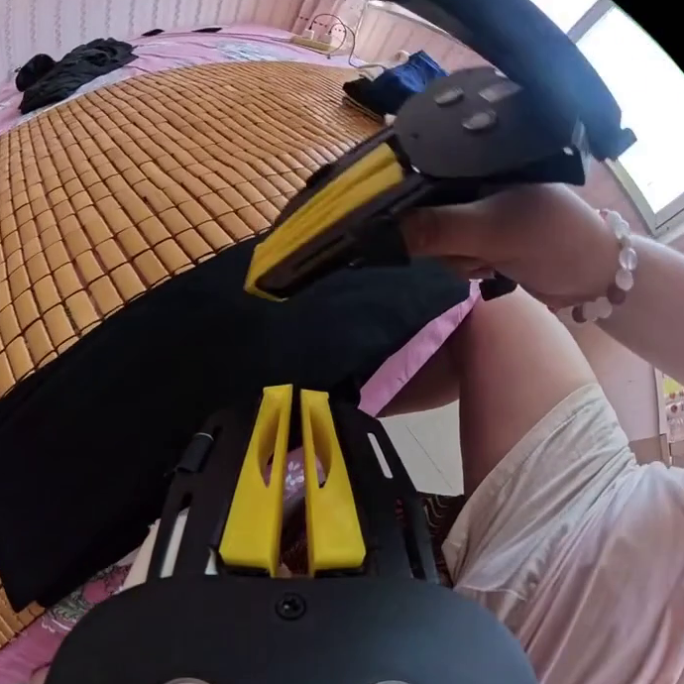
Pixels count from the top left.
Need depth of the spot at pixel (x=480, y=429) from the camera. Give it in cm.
34.4 cm
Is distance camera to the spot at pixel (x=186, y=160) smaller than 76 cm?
yes
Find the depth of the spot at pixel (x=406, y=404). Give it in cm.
62.1 cm
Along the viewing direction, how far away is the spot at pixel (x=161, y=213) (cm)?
26.2 cm
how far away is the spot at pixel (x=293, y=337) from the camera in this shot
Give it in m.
0.254 m
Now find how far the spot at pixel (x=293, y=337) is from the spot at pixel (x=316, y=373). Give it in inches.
1.5 in
